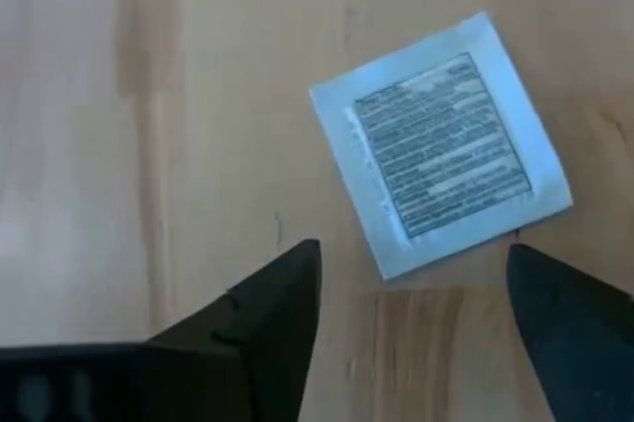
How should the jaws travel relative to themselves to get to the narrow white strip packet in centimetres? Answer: Right 1 centimetre, up 2 centimetres and forward 1 centimetre
